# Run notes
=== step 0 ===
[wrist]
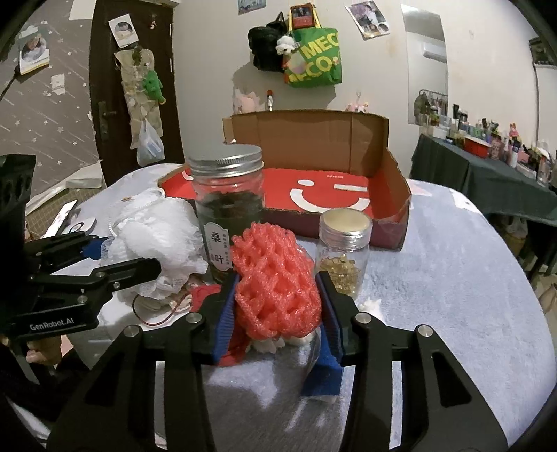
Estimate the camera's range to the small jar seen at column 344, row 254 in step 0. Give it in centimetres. Its depth is about 14.7 cm.
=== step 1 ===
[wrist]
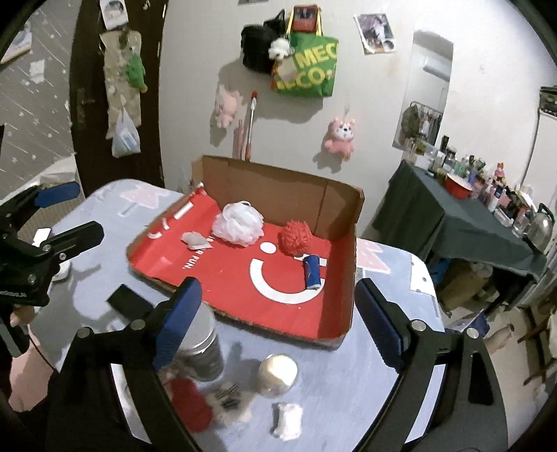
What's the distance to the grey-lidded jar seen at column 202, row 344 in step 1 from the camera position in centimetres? Roughly 15.2 cm from the viewpoint.
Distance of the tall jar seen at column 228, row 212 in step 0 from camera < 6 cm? nope
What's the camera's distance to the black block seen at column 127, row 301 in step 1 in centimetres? Roughly 22.0 cm from the viewpoint.
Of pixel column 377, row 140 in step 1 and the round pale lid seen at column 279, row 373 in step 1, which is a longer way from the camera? My answer is pixel column 377, row 140 in step 1.
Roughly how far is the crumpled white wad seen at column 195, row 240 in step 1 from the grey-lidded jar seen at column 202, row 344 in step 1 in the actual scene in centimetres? approx 26.5 cm
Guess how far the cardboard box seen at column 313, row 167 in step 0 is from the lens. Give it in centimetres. The camera is 47.3 cm from the cardboard box seen at column 313, row 167 in step 0.
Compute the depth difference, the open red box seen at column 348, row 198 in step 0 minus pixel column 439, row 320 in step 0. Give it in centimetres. 21.1 cm farther.
